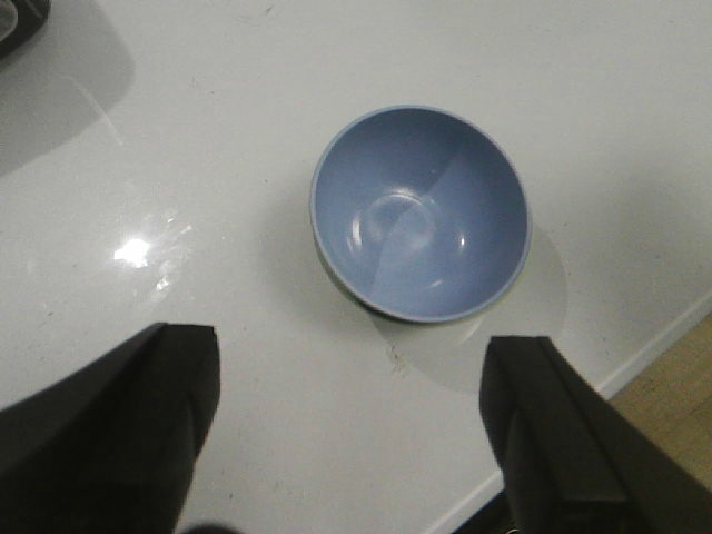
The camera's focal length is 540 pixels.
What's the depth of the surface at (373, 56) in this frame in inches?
About 17.6 inches.
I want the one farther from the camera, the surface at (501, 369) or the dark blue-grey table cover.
No dark blue-grey table cover visible.
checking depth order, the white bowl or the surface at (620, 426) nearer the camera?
Not in this picture.
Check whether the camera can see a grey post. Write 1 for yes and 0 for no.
0
